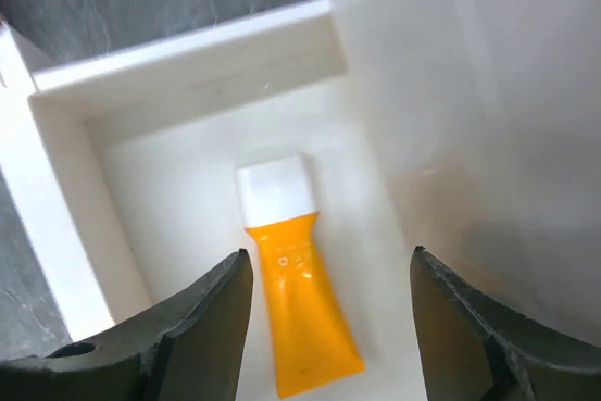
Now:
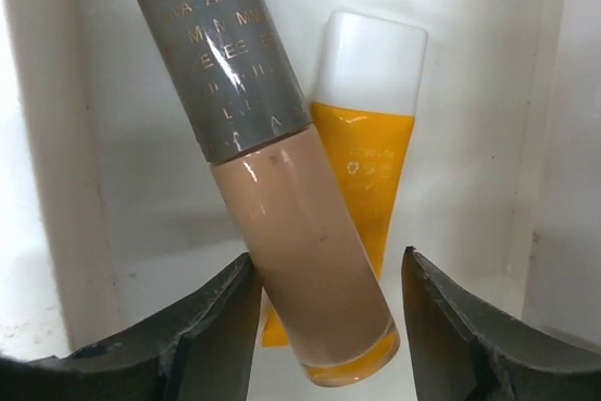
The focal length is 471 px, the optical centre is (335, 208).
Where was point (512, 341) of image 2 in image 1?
on the gripper
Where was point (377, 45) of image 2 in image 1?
[270, 177]
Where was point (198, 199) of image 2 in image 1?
hidden
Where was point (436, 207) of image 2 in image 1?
[370, 265]
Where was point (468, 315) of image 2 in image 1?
on the gripper
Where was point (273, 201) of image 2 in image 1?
hidden
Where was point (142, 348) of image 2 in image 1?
on the gripper
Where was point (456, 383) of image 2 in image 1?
on the gripper
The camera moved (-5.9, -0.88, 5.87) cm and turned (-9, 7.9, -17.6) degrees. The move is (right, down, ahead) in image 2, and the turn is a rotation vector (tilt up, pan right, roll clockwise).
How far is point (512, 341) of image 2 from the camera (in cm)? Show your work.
Same point in image 1: it moves with the camera, so can't triangulate
Depth by eye ≈ 7.8 cm
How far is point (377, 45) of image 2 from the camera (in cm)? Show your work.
Same point in image 1: (270, 177)
Lens distortion: small
Corrected for the turn = (270, 177) rotated by (9, -7.9, 17.6) degrees = (225, 71)
Shift in x = 225 - 377 = -152 px
Pixels from centre = 225 - 335 = -110 px
Depth = (focal length * move right - pixels from centre * move ahead) / shift = (471 * (-5.9) - (-110) * 5.87) / (-152) = (-2778.9 - (-645.7)) / (-152) = -2133.2 / (-152) = 14.0 cm
